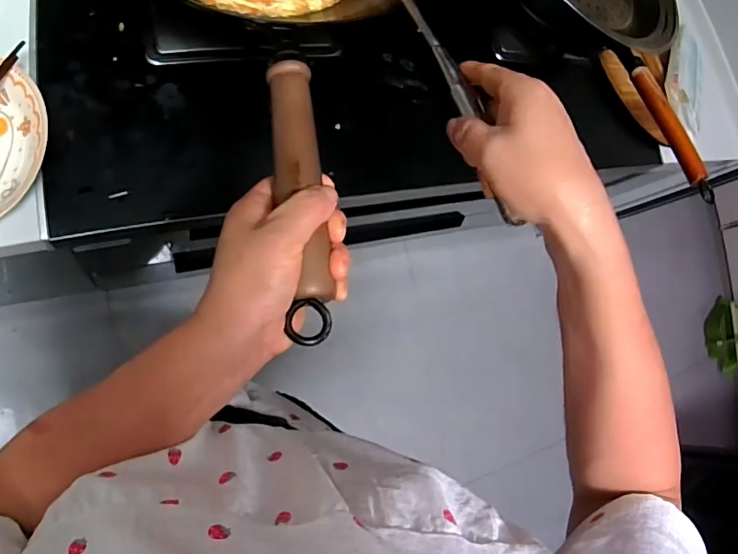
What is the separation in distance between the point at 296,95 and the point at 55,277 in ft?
2.708

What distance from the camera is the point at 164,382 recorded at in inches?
10.15

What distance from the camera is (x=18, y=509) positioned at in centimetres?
21.7

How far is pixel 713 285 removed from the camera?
6.520 ft

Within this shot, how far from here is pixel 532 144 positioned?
0.254m

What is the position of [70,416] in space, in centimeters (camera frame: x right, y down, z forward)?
(-15.7, 7.8, 24.8)

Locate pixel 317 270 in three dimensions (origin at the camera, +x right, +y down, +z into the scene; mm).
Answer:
(-28, -3, 294)

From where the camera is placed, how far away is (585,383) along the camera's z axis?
296 mm

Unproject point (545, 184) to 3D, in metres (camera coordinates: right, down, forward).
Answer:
(0.090, -0.045, 0.255)

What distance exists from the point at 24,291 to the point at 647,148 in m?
1.225

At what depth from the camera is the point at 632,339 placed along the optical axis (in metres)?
0.270

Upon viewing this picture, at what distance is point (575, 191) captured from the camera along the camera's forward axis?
255mm

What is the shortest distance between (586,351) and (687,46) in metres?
0.831

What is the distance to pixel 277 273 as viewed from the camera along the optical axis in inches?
10.80

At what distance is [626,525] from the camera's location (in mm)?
257

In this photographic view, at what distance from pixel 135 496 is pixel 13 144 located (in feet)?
1.202

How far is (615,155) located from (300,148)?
662 mm

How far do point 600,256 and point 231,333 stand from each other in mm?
196
